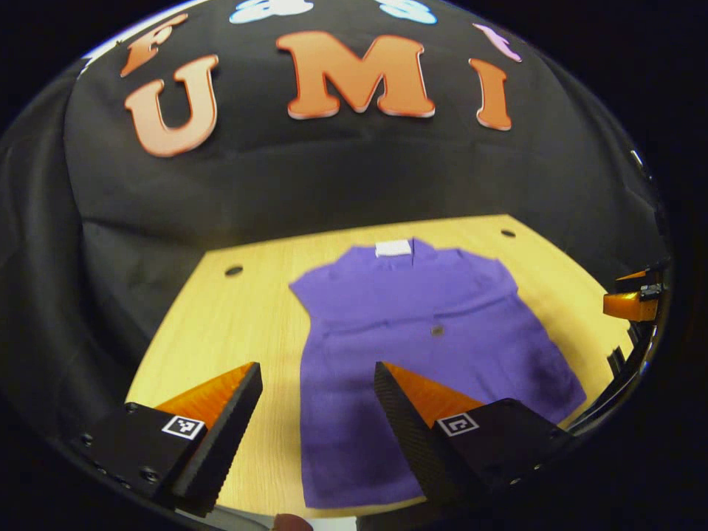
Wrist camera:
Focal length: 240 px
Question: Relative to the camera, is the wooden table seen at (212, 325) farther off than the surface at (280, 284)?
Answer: No

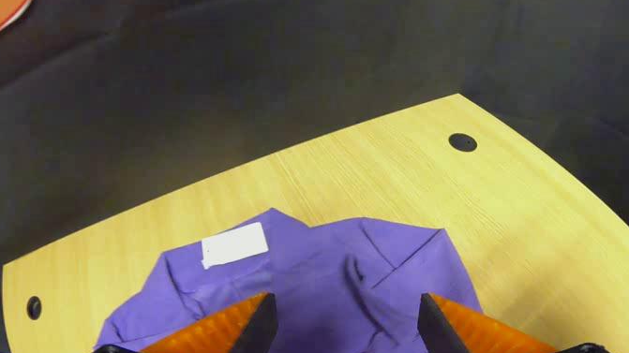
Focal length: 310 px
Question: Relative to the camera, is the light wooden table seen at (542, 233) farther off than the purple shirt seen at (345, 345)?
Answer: Yes

